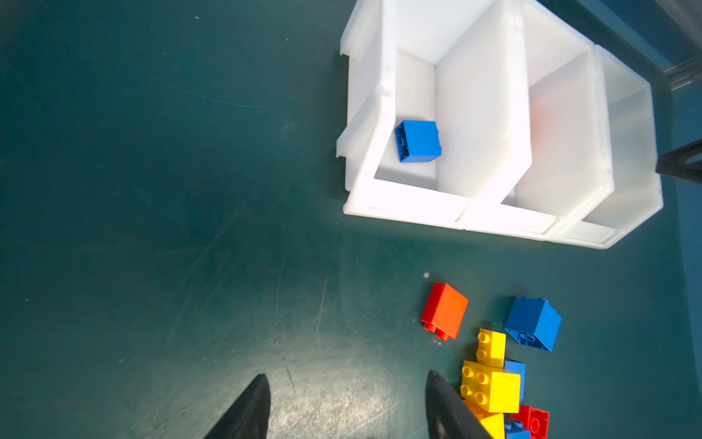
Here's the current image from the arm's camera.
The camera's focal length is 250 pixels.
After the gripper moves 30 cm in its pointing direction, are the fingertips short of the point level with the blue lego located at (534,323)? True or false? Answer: False.
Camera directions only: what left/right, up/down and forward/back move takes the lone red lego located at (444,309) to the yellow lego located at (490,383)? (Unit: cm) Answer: 3.8 to the right / 5.9 down / 0.6 back
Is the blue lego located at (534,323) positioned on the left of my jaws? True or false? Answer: False.
